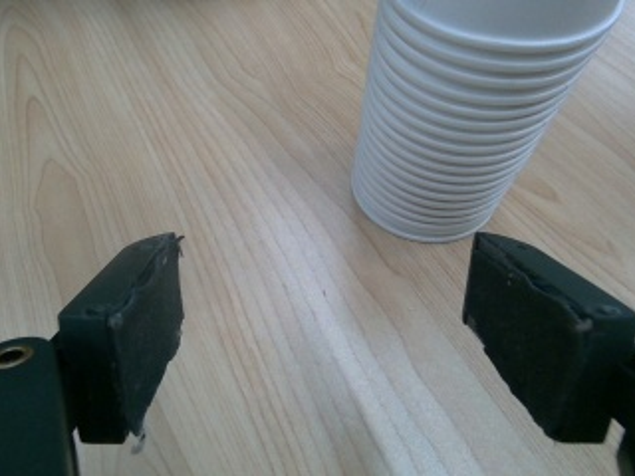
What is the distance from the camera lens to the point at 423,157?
16.3cm

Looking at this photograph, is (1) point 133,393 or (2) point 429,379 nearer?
(1) point 133,393

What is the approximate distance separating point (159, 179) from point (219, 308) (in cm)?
8.2

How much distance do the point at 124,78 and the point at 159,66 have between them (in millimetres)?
24

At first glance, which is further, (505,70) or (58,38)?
(58,38)

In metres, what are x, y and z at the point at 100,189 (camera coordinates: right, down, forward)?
(-0.112, -0.025, 0.215)

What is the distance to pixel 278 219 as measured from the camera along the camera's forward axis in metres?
0.210

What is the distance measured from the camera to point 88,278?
0.187 metres

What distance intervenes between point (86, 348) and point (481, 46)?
0.401 feet

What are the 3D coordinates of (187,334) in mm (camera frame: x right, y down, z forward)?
(-54, 40, 176)

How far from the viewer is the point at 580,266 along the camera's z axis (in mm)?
202

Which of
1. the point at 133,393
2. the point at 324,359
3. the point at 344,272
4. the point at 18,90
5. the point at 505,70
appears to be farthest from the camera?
the point at 18,90

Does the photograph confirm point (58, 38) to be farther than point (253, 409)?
Yes

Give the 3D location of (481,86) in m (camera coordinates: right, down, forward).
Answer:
(0.049, -0.046, 0.133)

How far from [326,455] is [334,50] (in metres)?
0.240

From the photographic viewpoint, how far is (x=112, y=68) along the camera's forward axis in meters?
0.269

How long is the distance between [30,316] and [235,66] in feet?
0.613

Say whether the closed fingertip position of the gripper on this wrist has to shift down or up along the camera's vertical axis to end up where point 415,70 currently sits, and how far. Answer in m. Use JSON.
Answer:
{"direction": "up", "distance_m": 0.059}

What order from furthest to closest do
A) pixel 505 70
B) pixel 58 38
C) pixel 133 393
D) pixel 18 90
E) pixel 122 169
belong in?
pixel 58 38 > pixel 18 90 > pixel 122 169 > pixel 505 70 > pixel 133 393

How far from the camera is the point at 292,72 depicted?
27.1cm

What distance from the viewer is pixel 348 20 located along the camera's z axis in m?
0.305

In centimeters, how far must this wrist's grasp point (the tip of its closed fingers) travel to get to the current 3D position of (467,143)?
7.5

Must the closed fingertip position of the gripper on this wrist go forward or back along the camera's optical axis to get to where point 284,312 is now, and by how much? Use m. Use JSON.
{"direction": "forward", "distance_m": 0.070}

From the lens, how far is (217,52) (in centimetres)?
28.0

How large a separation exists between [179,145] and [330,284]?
0.117m

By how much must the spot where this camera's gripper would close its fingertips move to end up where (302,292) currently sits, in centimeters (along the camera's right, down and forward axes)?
(-0.8, 1.7, 7.6)

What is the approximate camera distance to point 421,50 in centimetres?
13.3
